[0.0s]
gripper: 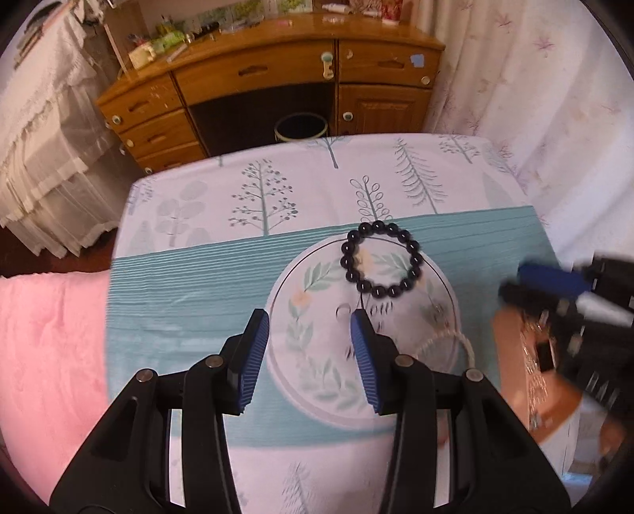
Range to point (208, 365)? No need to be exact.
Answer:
7 cm
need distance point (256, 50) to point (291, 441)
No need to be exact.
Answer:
84 cm
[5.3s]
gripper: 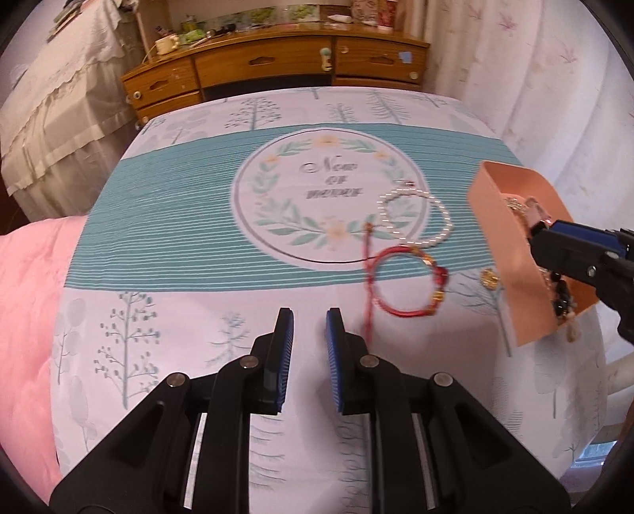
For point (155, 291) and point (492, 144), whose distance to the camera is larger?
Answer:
point (492, 144)
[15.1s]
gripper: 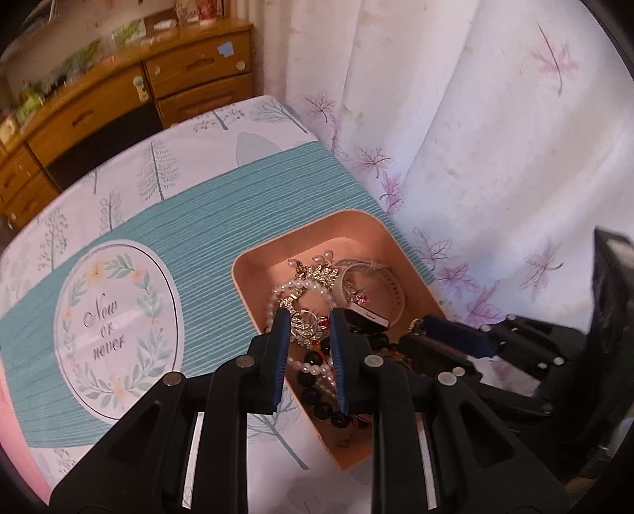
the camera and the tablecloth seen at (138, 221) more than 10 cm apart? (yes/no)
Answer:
yes
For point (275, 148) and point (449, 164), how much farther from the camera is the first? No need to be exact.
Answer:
5 cm
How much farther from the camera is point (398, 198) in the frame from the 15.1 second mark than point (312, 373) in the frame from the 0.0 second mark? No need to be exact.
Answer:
17 cm
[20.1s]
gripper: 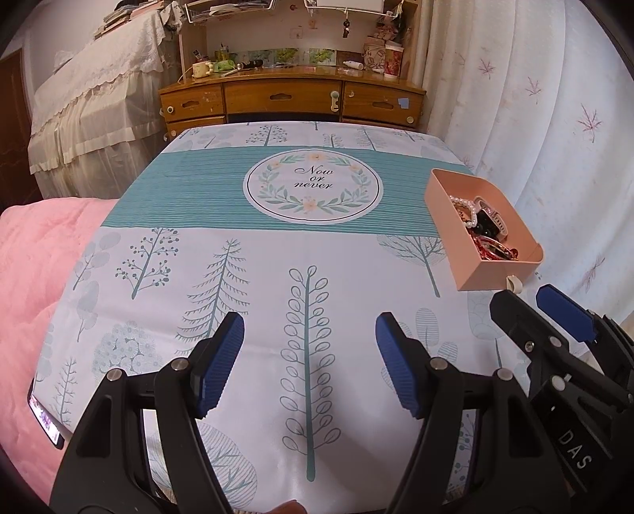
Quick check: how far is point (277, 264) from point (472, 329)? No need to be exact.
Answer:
21 cm
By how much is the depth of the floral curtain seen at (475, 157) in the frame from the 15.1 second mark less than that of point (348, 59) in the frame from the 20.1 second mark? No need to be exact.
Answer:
88 cm
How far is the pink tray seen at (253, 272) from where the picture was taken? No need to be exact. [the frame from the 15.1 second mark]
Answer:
21 cm
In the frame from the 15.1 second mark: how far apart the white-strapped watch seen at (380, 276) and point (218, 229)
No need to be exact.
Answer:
17 cm
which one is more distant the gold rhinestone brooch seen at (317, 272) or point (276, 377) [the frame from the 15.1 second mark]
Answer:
the gold rhinestone brooch seen at (317, 272)
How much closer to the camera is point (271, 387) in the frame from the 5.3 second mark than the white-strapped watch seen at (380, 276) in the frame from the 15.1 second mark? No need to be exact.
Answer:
15 cm
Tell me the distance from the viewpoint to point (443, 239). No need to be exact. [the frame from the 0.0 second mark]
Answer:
26 cm
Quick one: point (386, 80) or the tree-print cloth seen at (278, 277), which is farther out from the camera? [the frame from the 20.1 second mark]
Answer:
point (386, 80)
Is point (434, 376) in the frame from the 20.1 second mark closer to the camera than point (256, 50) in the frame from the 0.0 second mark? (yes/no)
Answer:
yes
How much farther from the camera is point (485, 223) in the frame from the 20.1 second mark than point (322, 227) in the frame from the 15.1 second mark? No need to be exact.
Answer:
5 cm
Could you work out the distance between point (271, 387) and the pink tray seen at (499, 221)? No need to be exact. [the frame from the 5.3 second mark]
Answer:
22 cm
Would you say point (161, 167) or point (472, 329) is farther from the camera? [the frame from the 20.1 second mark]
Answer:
point (161, 167)
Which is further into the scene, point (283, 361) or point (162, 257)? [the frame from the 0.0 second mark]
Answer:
point (162, 257)
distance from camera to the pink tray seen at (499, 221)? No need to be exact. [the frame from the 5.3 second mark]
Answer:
17 cm
